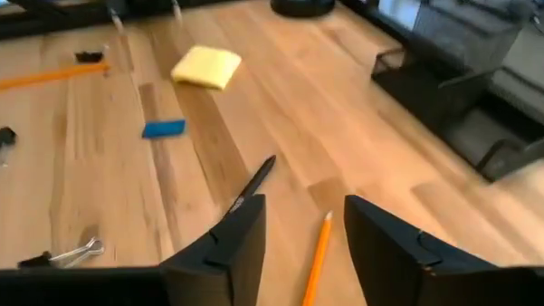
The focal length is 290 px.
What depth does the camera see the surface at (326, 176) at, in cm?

29.3

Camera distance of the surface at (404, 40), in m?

0.463

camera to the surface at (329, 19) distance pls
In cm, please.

53.6

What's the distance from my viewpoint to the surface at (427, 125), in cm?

33.7

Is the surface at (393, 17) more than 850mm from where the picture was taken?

no

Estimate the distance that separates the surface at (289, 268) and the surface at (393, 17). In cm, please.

46.6

